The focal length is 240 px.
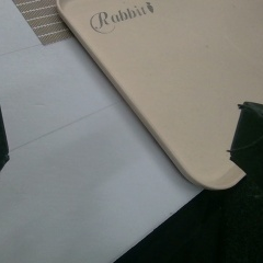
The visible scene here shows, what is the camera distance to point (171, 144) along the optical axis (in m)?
0.22

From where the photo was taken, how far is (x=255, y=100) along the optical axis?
0.29 metres

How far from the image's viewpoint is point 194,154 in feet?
0.73

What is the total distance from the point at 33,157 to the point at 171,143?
120 millimetres

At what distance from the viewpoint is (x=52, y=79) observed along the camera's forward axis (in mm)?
213

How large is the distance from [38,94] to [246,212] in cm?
22.3

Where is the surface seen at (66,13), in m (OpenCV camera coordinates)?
(-0.072, -0.130, 0.253)

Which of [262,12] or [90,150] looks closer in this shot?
[90,150]

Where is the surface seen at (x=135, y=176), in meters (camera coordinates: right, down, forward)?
(0.002, 0.037, 0.195)

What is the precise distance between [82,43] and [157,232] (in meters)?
0.19

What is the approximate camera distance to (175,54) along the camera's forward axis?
280 millimetres

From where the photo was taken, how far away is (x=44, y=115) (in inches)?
7.56

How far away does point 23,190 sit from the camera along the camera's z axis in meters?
0.16

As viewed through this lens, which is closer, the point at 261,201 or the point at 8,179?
the point at 8,179

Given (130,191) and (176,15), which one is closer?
(130,191)

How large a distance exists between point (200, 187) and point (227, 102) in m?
0.11

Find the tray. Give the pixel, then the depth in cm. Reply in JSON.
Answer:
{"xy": [200, 70], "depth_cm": 28.0}

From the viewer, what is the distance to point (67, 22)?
243 mm
